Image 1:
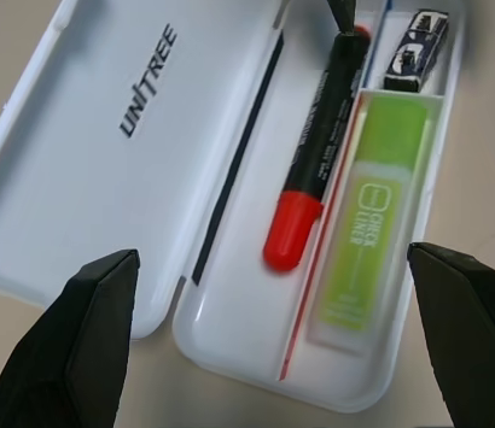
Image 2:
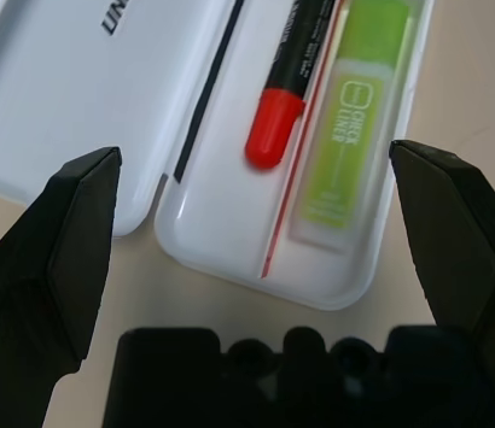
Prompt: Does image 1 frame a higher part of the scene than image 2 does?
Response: Yes.

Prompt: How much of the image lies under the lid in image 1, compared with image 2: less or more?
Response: Less.

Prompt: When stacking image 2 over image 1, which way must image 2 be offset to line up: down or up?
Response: Down.

